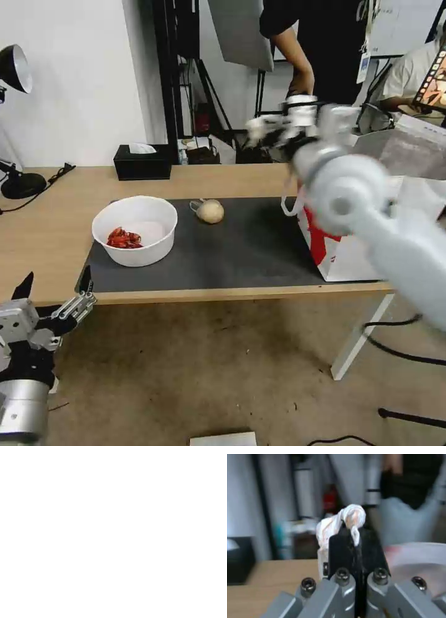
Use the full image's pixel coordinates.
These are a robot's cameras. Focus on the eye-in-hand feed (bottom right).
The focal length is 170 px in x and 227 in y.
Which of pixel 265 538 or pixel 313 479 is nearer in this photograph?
pixel 265 538

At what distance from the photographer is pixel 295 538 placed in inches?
44.63

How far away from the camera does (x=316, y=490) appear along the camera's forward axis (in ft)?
6.525

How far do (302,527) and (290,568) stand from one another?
1.743ft

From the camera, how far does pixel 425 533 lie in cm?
92.9

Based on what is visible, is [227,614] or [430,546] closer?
[430,546]

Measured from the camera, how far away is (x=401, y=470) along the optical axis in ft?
2.659

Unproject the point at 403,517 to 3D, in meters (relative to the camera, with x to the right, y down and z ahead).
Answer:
(0.337, -0.071, 0.869)

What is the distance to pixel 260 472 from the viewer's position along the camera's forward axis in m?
0.732

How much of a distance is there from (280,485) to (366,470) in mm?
1539

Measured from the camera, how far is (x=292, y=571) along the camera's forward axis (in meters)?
0.688

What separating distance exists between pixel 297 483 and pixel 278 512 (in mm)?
315

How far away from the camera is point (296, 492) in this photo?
1.312 meters

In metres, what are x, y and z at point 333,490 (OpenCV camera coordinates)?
(-0.047, -0.544, 2.757)

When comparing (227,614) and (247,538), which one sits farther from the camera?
(247,538)

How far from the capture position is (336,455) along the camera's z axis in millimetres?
2545

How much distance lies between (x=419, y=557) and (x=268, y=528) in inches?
27.31
